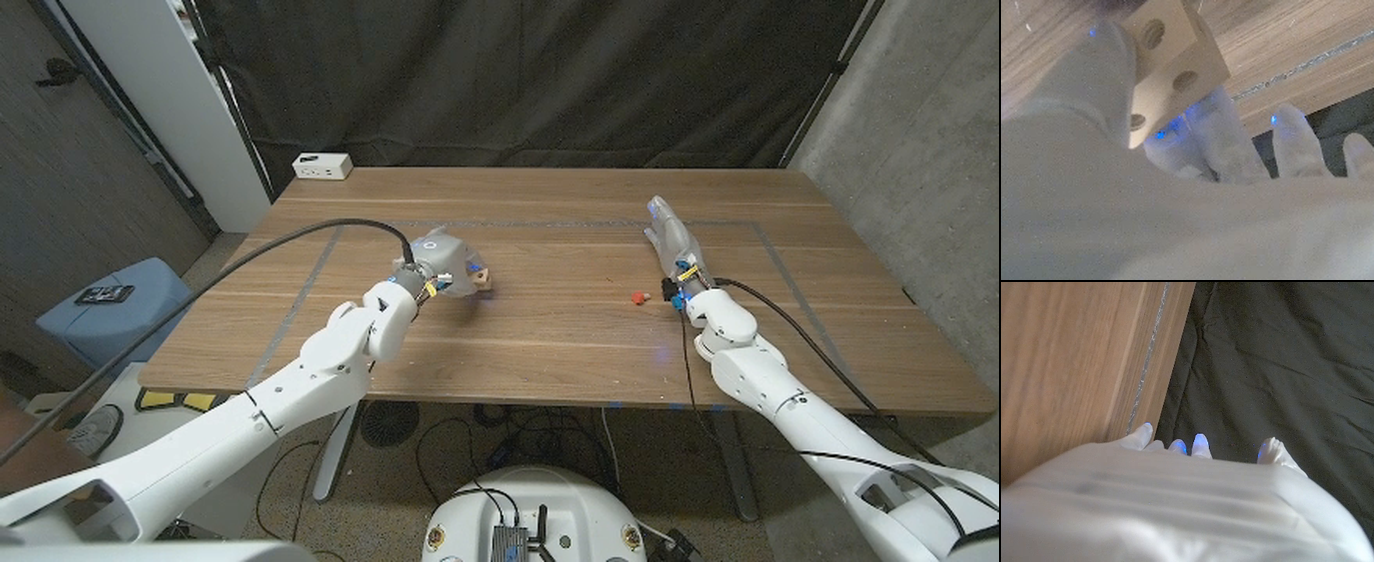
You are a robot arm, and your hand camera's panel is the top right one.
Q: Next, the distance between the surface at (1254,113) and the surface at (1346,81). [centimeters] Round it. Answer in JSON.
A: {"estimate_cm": 14}
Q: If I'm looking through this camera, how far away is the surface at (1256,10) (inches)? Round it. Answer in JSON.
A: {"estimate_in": 9}
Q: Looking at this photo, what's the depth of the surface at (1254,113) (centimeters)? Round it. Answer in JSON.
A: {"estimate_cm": 48}
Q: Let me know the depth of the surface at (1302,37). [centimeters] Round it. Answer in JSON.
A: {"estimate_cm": 28}
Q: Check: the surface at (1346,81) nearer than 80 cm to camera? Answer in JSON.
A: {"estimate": true}
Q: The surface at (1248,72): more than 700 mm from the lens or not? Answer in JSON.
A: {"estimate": false}
